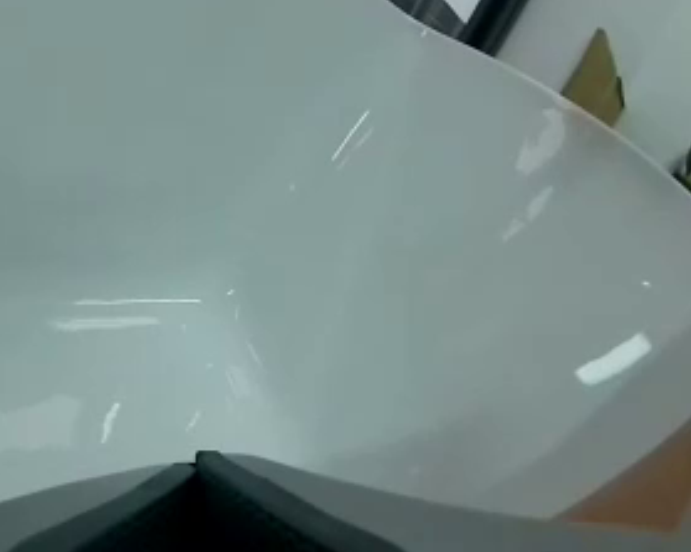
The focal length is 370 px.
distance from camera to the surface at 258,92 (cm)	35.8
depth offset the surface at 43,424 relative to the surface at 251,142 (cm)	-14.5
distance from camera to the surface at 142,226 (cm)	34.8
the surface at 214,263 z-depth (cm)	43.0
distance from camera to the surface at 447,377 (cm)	38.3
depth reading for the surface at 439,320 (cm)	39.8
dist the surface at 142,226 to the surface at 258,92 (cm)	18.7
